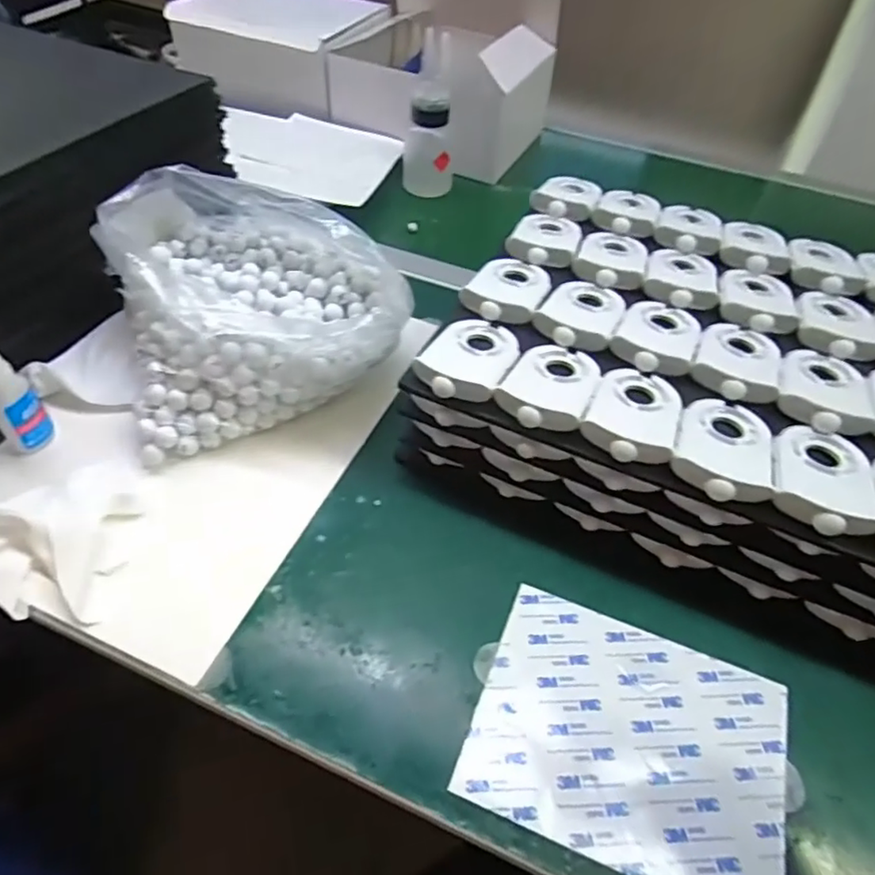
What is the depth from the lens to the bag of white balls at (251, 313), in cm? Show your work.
Opposite edges: (135, 348), (409, 285)
Actual size across the view ≈ 24.0 cm
Size in pixels = √((409 - 135)² + (348 - 285)²) = 281 px
Focal length ≈ 610 px
Depth = focal length × actual size / size in pixels = 610 × 24.0 / 281 = 52.1 cm
